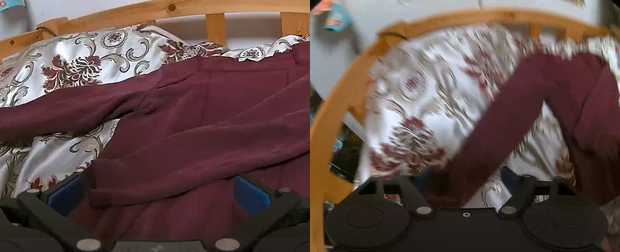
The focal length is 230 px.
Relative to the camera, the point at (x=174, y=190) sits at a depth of 226 mm.
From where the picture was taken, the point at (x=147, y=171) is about 262 mm away.
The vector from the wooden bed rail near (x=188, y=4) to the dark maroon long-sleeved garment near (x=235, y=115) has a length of 365 mm.
